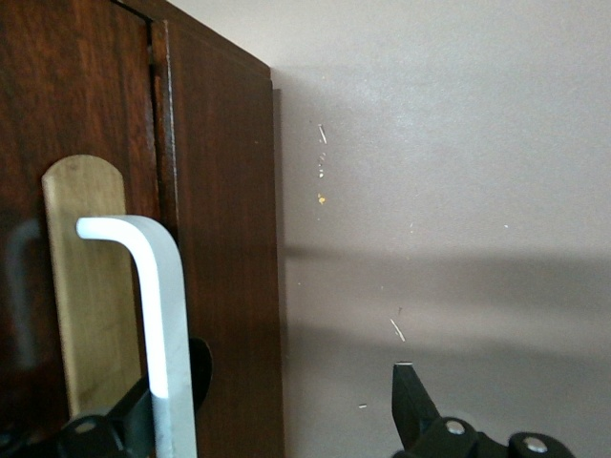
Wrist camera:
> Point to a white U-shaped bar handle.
[158, 324]
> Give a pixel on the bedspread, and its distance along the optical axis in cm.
no bedspread visible
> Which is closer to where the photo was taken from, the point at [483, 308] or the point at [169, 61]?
the point at [169, 61]
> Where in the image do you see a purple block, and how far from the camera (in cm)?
not visible
